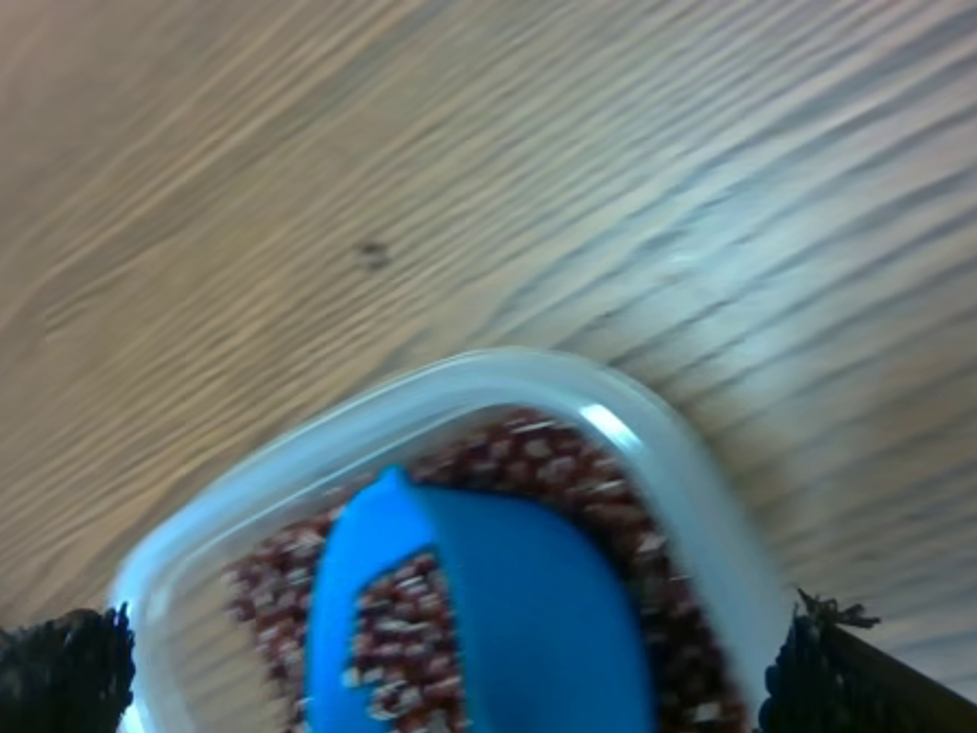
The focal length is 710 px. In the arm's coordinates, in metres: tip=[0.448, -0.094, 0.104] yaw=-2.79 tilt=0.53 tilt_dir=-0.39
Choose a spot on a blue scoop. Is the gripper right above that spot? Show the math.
Blue scoop: pixel (556, 670)
Going straight down, the gripper lands at: (583, 524)
Offset right in the picture ≈ 0.001 m
Offset up in the picture ≈ -0.024 m
Picture right, in the arm's axes = (cos(yaw), sin(yaw)) = (cos(-2.79), sin(-2.79)) = (-0.939, -0.344)
Picture up, in the arm's axes = (-sin(yaw), cos(yaw)) = (0.344, -0.939)
Move = offset right × picture right + offset up × picture up = 0.001 × (-0.939, -0.344) + (-0.024) × (0.344, -0.939) = (-0.009, 0.022) m
New position = tip + move = (0.448, -0.094) + (-0.009, 0.022) = (0.439, -0.072) m
Length of the move = √((-0.009)² + 0.022²) = 0.024 m
Lined up (within 0.02 m)? 0.024 ≥ 0.02, so no
